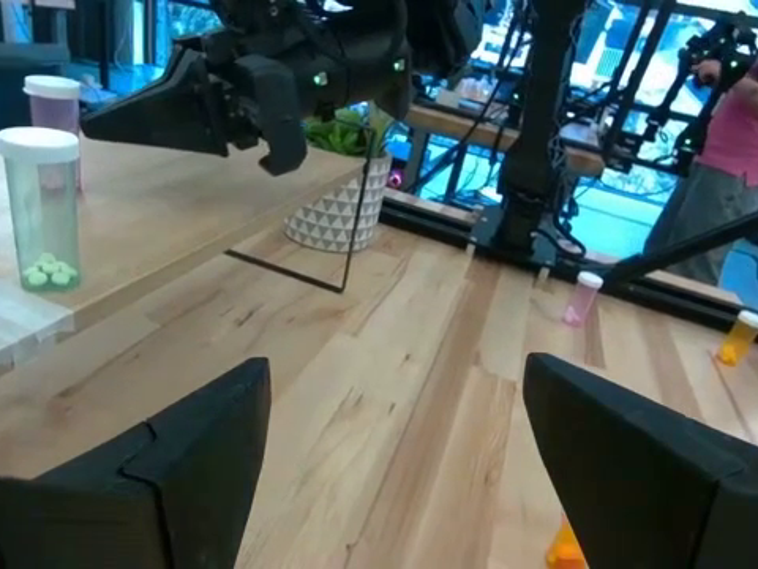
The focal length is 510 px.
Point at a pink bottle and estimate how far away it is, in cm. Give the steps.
Location: (588, 282)
Opposite edges: (573, 326), (592, 274)
Size in pixels = √((592 − 573)² + (326 − 274)²) = 55 px
True size ≈ 6.7 cm
Depth = focal length × true size / size in pixels = 510 × 6.7 / 55 = 62.1 cm
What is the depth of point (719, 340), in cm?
65.6
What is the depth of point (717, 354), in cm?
61.5
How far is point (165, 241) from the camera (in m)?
0.27
